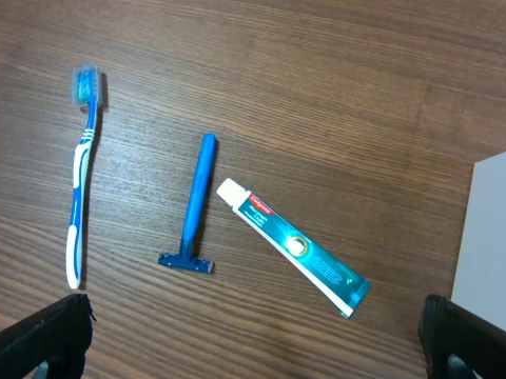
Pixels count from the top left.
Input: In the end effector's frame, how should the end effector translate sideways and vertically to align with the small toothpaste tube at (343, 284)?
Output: right 68 mm / down 113 mm
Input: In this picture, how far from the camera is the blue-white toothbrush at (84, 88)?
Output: 291 mm
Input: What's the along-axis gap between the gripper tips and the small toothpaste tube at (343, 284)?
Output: 139 mm
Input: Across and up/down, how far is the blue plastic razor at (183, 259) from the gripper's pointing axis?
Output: left 57 mm / down 93 mm
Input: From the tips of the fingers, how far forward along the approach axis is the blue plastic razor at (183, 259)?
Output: 145 mm
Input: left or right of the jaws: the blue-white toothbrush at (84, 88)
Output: left
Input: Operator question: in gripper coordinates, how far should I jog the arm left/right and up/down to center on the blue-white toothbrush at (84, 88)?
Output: left 148 mm / up 22 mm
